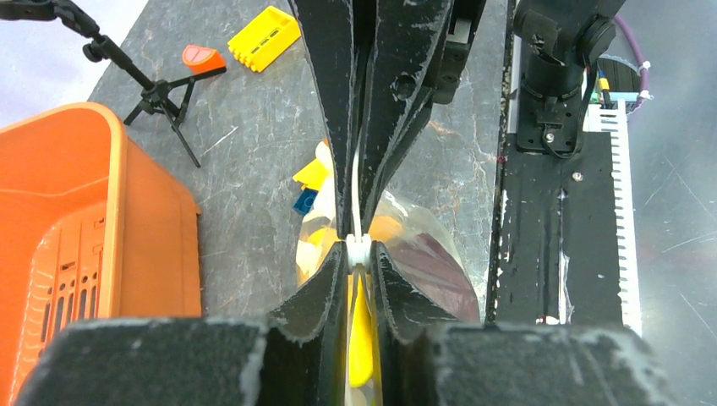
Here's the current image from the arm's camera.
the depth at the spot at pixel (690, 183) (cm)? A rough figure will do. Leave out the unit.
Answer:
37
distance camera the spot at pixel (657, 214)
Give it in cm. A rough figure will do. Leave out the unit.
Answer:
37
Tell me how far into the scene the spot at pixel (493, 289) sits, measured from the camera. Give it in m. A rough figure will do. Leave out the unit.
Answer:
0.37
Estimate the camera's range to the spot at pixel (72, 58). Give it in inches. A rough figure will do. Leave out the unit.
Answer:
25
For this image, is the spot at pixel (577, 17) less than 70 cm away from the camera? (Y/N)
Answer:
Y
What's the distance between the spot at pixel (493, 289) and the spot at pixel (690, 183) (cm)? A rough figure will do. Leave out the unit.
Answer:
23
